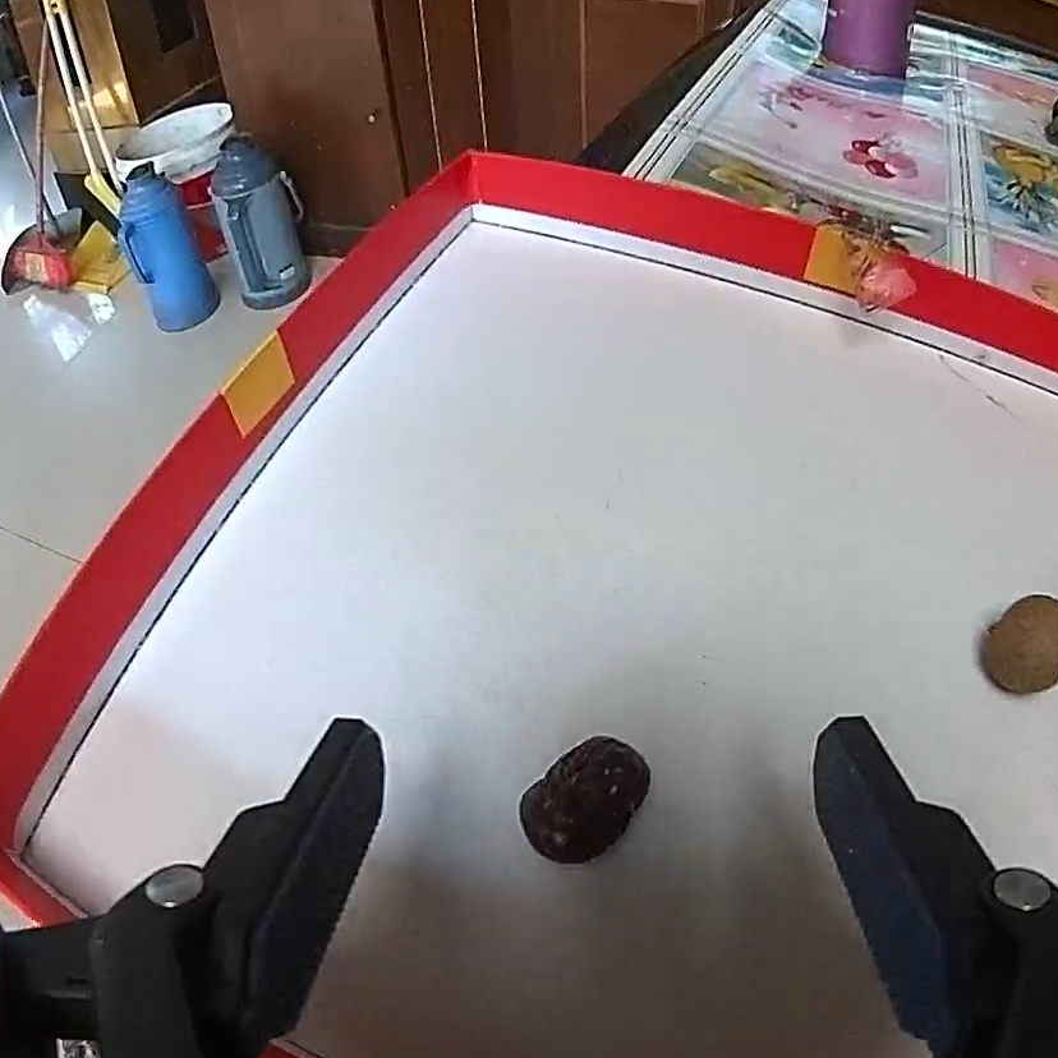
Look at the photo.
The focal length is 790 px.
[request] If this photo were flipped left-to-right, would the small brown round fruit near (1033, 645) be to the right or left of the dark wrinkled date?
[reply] Left.
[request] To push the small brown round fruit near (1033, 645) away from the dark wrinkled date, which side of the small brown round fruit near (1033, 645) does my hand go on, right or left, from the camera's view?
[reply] Left.
